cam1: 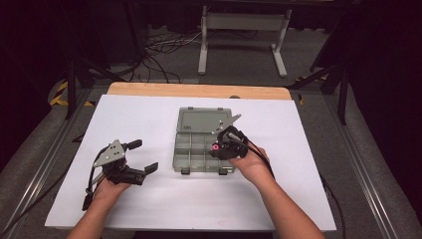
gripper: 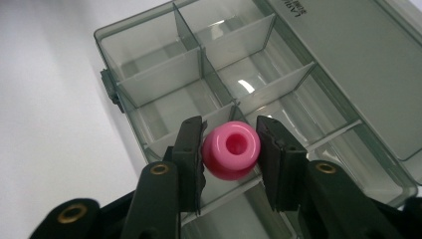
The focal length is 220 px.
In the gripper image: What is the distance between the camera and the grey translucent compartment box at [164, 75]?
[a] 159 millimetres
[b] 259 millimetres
[a] 159 millimetres
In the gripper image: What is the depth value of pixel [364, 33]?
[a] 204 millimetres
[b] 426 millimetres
[a] 204 millimetres
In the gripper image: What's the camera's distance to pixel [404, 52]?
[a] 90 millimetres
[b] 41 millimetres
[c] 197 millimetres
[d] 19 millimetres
[c] 197 millimetres
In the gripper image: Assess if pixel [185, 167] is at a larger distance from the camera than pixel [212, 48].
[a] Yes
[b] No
[b] No
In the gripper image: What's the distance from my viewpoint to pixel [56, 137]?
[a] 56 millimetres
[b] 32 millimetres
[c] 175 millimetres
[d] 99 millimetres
[c] 175 millimetres
